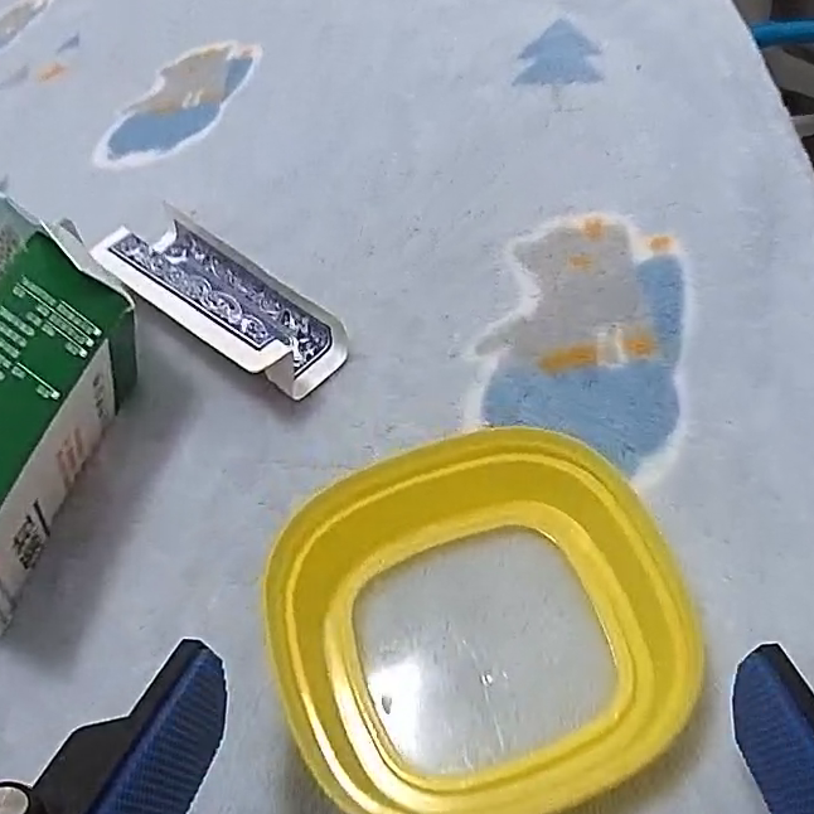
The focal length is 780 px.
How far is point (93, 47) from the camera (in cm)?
31.4
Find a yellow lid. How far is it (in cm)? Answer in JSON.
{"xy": [481, 633], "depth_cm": 14.5}
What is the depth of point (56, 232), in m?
0.150
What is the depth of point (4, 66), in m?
0.324
